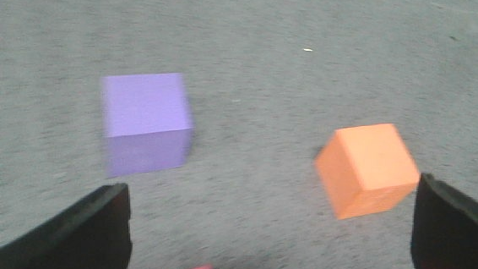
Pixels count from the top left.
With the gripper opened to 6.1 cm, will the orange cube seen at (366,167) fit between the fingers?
no
